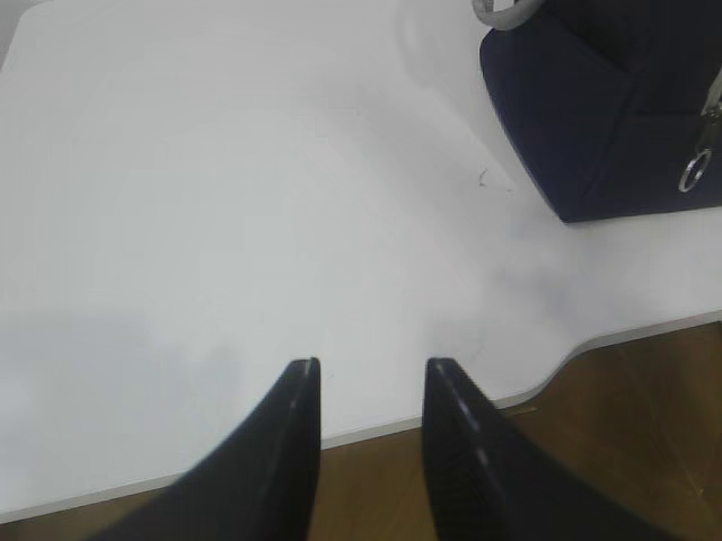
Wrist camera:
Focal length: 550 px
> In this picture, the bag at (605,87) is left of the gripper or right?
Right
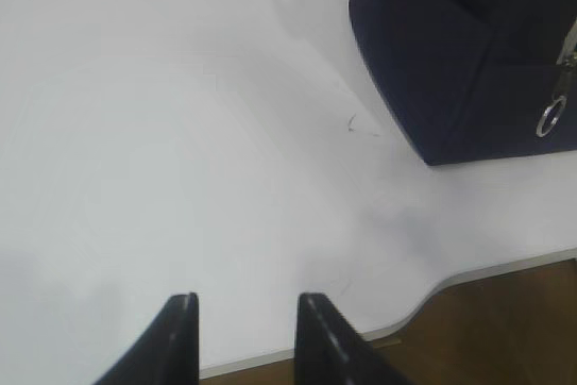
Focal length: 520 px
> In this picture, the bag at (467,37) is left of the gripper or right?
Right
